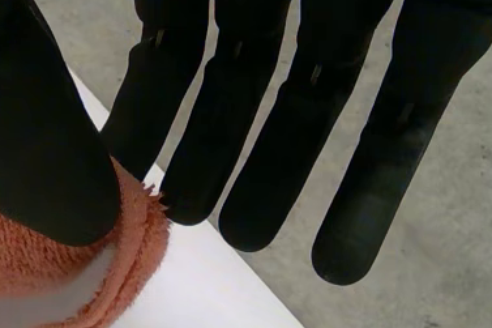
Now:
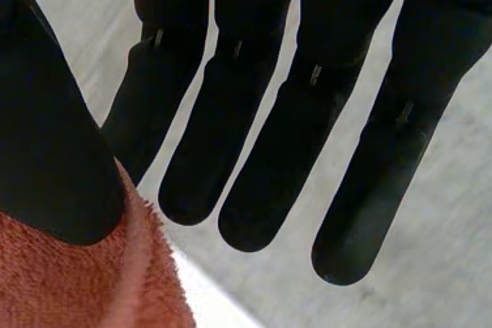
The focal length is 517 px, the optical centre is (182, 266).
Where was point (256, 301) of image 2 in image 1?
[317, 320]
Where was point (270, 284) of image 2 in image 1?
[333, 305]
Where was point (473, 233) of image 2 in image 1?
out of view
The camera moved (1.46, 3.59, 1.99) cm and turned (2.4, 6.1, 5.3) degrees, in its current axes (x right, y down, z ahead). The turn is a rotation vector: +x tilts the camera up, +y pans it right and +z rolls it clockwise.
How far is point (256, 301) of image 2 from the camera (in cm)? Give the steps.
In image 1: (317, 320)
Lens distortion: small
With the camera's turn undone = (317, 320) rotated by (-2.4, -6.1, -5.3) degrees = (265, 331)
Parallax in y = 331 − 301 = 30 px
Pixels from centre = 331 − 266 = 65 px
Depth = (focal length × move down − pixels from centre × move ahead) / parallax = (517 × 3.59 − 65 × 1.99) / 30 = (1856.03 − 129.35) / 30 = 1726.68 / 30 = 57.6 cm
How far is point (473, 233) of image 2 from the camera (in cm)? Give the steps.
In image 1: out of view, so can't triangulate
Depth by eye ≈ 51.3 cm
